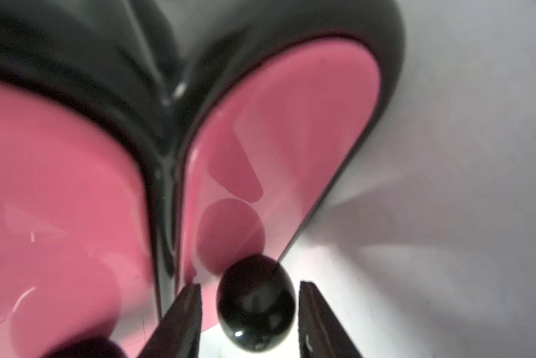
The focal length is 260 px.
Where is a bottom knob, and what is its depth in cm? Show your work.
Pixel: (255, 312)
Edge pixels: (217, 309), (295, 297)
Apparent span = sqrt((295 - 217)^2 + (309 - 297)^2) = 79 px
Actual span ≈ 2.8 cm
Depth = focal length * actual span / apparent span = 260 * 2.8 / 79 = 9.2 cm
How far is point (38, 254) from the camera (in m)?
0.06
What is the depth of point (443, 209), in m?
0.07
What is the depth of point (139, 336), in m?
0.10
